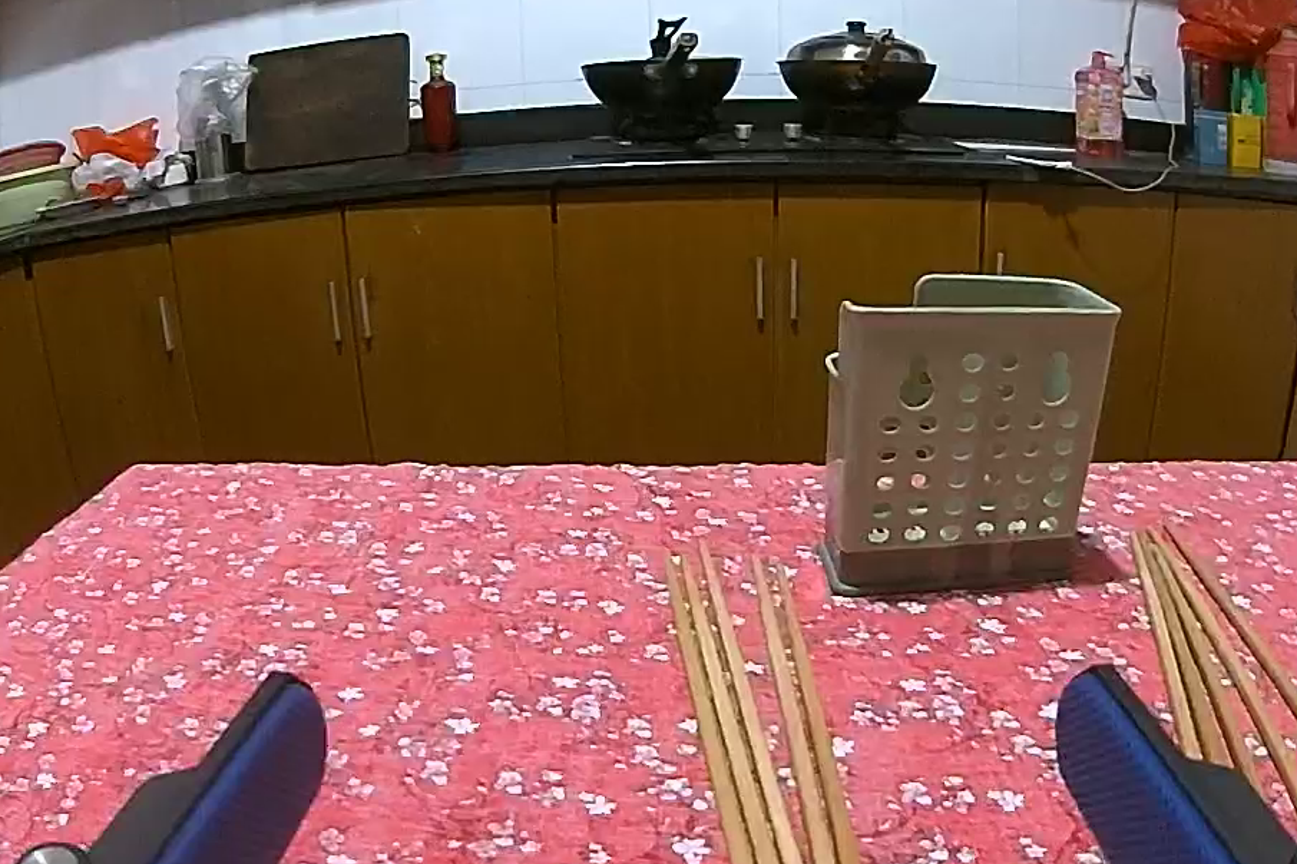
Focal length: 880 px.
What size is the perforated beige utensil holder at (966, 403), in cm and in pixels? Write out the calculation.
Actual span ≈ 15.5 cm
Opposite edges: (971, 586), (973, 275)
Span in pixels = √((973 − 971)² + (586 − 275)²) = 311 px
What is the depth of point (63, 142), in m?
1.83
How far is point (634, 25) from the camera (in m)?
1.85
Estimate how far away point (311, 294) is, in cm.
147.2
